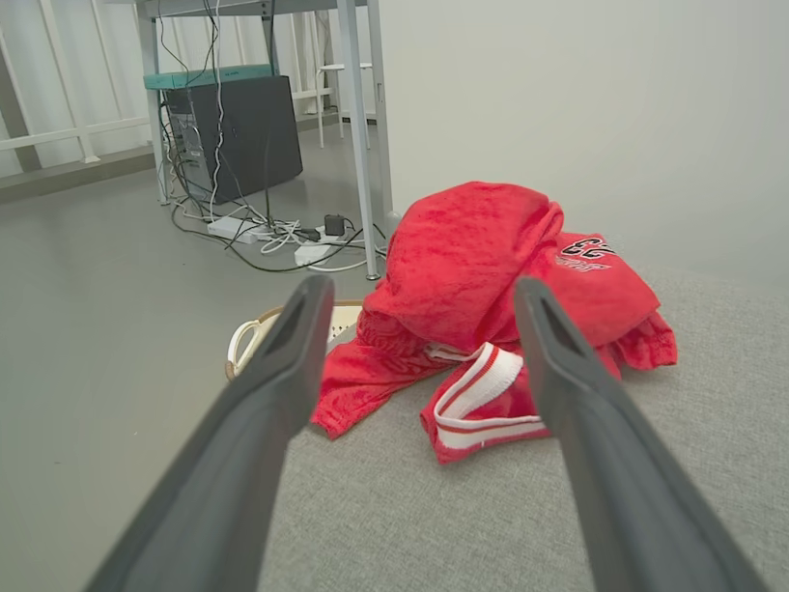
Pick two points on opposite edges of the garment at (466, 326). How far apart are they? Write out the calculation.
True size: about 14.6 cm
Edge pixels: (405, 216), (528, 436)
Size in the image = sqrt((528 - 405)^2 + (436 - 216)^2) = 252 px
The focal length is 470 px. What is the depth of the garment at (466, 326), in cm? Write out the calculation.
Distance = focal length * true size / size in the image = 470 * 14.6 / 252 = 27.2 cm
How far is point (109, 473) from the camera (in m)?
0.763
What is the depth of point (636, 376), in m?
0.314
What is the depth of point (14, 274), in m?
1.481
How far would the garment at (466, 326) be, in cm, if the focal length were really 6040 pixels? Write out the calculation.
Distance = focal length * true size / size in the image = 6040 * 14.6 / 252 = 349.9 cm
